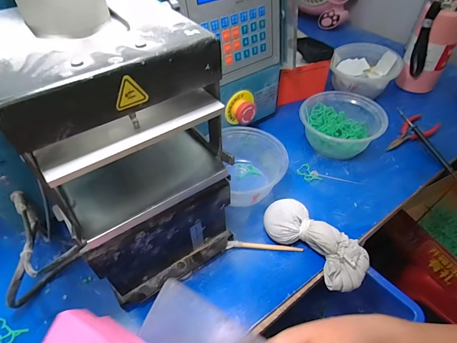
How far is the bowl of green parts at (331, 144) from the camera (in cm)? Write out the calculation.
Edge pixels: (299, 117), (388, 117)
True span ≈ 15.2 cm
Span in pixels = 388 − 299 = 89 px
Focal length ≈ 300 px
Distance from the camera = focal length × true span ÷ span in pixels = 300 × 15.2 ÷ 89 = 51.2 cm
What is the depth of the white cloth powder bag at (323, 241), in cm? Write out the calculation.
Edge pixels: (271, 203), (362, 284)
True span ≈ 15.3 cm
Span in pixels = √((362 − 271)² + (284 − 203)²) = 122 px
Distance from the camera = focal length × true span ÷ span in pixels = 300 × 15.3 ÷ 122 = 37.6 cm
